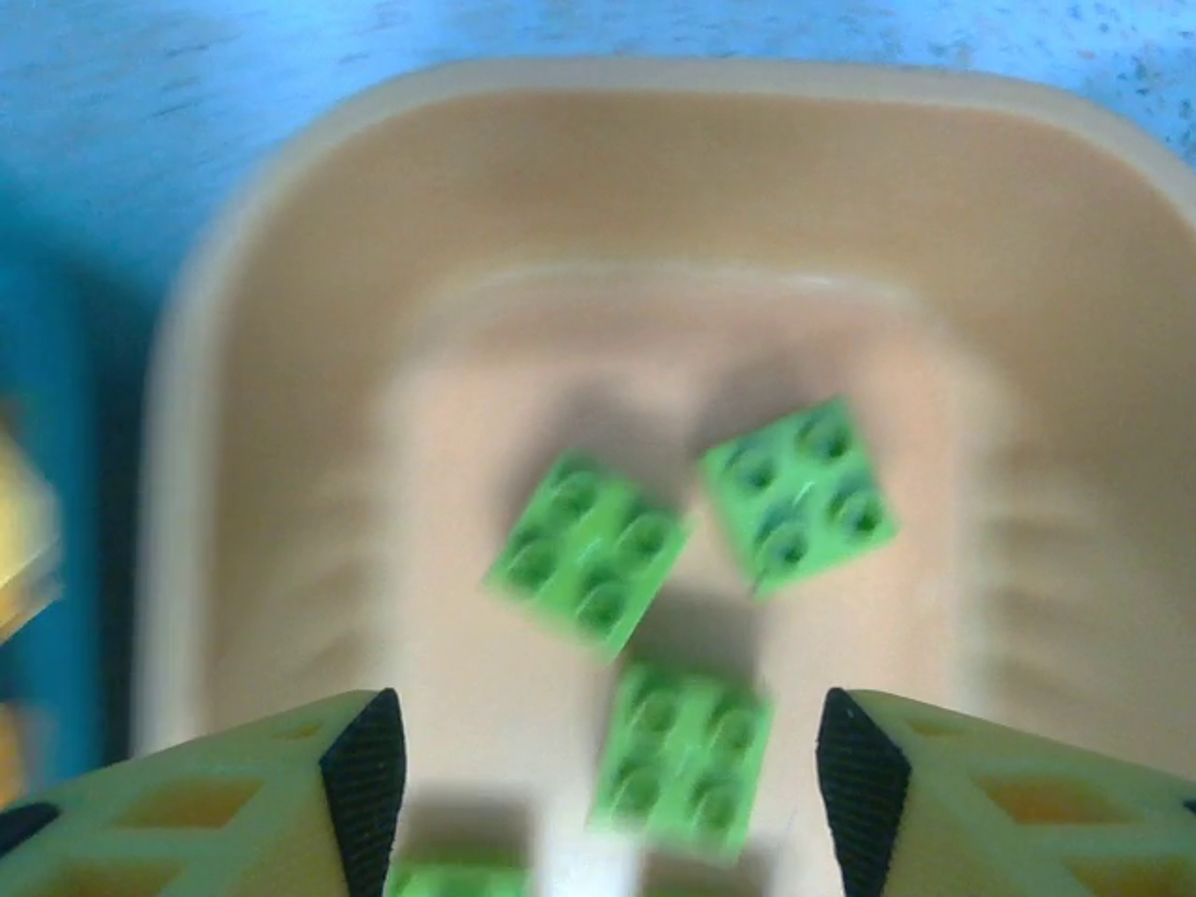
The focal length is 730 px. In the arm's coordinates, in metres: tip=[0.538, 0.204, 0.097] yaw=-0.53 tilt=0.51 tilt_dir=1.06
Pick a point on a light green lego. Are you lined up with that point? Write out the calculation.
Light green lego: at (683, 757)
Where the gripper would land: (612, 642)
Offset right in the picture ≈ 0.014 m
Offset up in the picture ≈ -0.024 m
Picture right, in the arm's axes = (cos(yaw), sin(yaw)) = (cos(-0.53), sin(-0.53)) = (0.863, -0.506)
Picture up, in the arm's axes = (-sin(yaw), cos(yaw)) = (0.506, 0.863)
Move = offset right · picture right + offset up · picture up = 0.014 · (0.863, -0.506) + (-0.024) · (0.506, 0.863) = (0.000, -0.028) m
New position = tip + move = (0.538, 0.204) + (0.000, -0.028) = (0.538, 0.176) m
Distance to move = √(0.000² + (-0.028)²) = 0.028 m
Lined up (within 0.02 m)? 0.028 ≥ 0.02, so no
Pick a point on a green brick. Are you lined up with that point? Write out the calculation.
Green brick: at (795, 490)
Where the gripper would land: (612, 642)
Offset right in the picture ≈ 0.037 m
Offset up in the picture ≈ 0.031 m
Picture right, in the arm's axes = (cos(yaw), sin(yaw)) = (cos(-0.53), sin(-0.53)) = (0.863, -0.506)
Picture up, in the arm's axes = (-sin(yaw), cos(yaw)) = (0.506, 0.863)
Move = offset right · picture right + offset up · picture up = 0.037 · (0.863, -0.506) + 0.031 · (0.506, 0.863) = (0.048, 0.008) m
New position = tip + move = (0.538, 0.204) + (0.048, 0.008) = (0.586, 0.212) m
Distance to move = √(0.048² + 0.008²) = 0.049 m
Lined up (within 0.02 m)? 0.049 ≥ 0.02, so no
